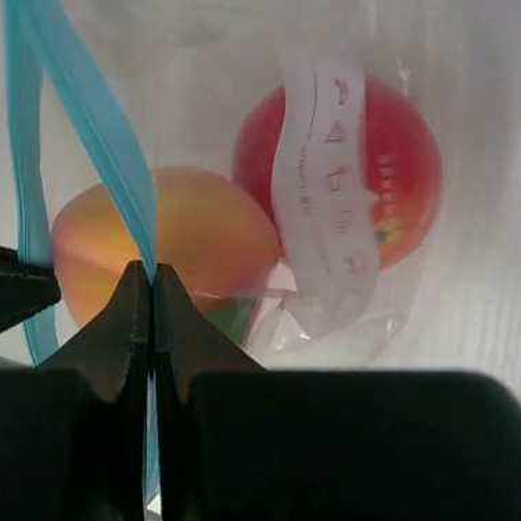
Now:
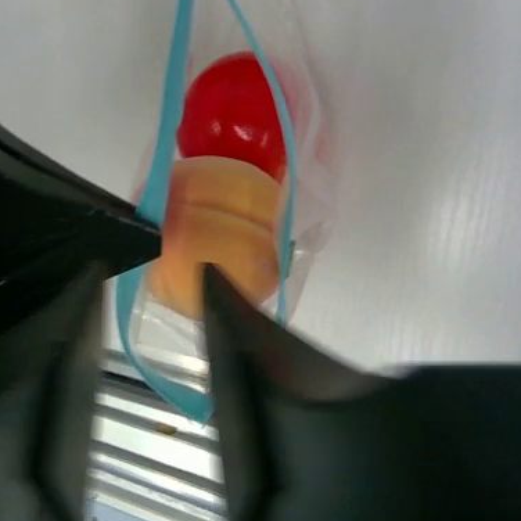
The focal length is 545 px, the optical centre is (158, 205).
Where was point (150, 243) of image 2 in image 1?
moved
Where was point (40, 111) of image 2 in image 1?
out of view
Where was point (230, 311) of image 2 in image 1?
on the gripper
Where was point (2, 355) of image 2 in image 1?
on the gripper
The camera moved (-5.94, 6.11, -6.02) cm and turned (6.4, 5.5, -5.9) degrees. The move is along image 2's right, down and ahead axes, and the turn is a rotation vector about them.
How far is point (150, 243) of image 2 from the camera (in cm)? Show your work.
In image 1: it moved, so can't triangulate
Depth ~ 20.2 cm
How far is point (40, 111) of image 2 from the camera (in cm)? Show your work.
In image 1: out of view, so can't triangulate
Depth ~ 41.6 cm
